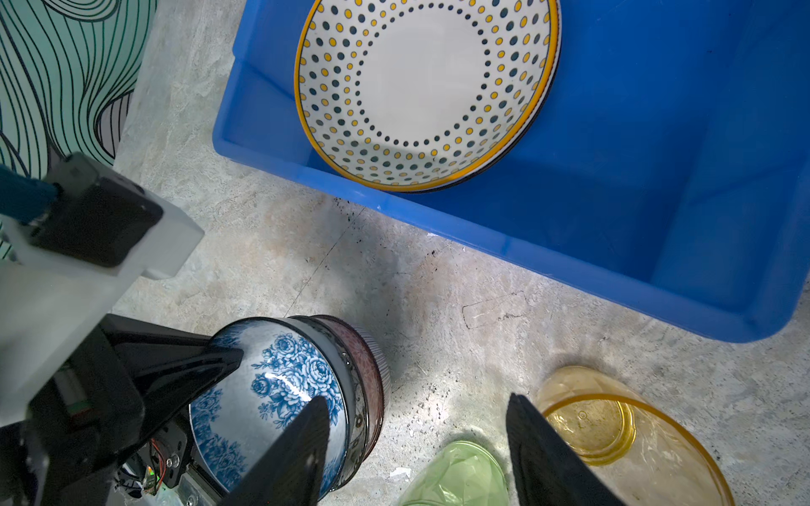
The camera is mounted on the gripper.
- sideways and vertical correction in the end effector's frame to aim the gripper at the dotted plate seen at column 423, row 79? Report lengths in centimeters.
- To center the dotted plate seen at column 423, row 79 on the tool axis, the gripper moves 0.9 cm to the right and 9.8 cm up.
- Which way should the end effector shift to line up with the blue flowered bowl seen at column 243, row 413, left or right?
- In this image, the blue flowered bowl seen at column 243, row 413 sits on the gripper's left.
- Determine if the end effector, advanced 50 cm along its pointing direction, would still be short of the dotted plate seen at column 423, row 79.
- No.
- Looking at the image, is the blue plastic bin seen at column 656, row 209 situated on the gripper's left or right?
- To reach the blue plastic bin seen at column 656, row 209, the hand has to go right.
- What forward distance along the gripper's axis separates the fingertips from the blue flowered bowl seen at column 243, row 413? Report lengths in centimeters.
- Projected onto the approach axis, the distance from the fingertips to the blue flowered bowl seen at column 243, row 413 comes to 8.0 cm.
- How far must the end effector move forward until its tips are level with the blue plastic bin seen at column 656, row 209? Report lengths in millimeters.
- In the gripper's forward direction, the gap from the tips to the blue plastic bin seen at column 656, row 209 measures 128 mm.
